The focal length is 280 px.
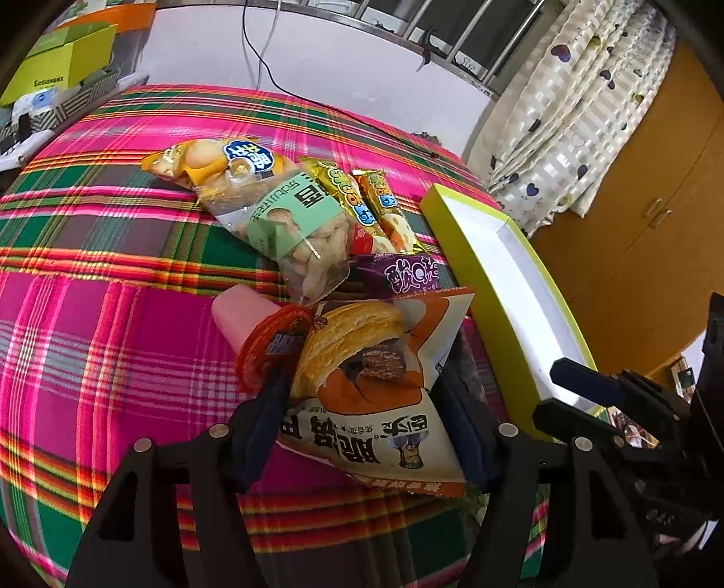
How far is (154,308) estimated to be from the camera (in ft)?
0.405

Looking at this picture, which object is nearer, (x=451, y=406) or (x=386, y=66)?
(x=451, y=406)

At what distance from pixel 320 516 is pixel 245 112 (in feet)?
1.483

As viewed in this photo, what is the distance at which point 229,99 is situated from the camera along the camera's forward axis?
1.069 ft

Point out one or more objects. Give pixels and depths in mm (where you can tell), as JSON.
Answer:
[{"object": "orange-and-white pastry packet", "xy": [376, 362], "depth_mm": 92}, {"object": "plaid tablecloth", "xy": [113, 317]}, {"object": "purple packet", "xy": [410, 272], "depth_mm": 156}, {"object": "orange lid", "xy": [263, 352], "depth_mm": 101}, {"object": "wooden cabinet", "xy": [643, 226]}, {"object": "green-labelled clear bag", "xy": [290, 217]}]

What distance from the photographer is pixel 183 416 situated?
10.3cm

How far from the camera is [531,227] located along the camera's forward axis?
2.943 feet

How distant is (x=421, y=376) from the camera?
0.094 metres

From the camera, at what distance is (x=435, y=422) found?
8.6cm

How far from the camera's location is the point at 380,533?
0.341 ft

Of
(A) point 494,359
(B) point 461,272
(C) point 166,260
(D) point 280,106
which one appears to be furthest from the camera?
(D) point 280,106

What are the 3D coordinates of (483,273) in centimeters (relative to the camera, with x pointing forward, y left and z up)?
(21.3, -10.2, 2.5)

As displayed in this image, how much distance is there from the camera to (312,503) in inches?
4.10

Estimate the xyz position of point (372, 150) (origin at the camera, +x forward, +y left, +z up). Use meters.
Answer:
(0.368, -0.019, 0.227)

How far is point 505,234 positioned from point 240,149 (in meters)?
0.338

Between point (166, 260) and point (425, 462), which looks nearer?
point (425, 462)

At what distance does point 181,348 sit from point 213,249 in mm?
72

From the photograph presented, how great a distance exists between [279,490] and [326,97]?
805mm
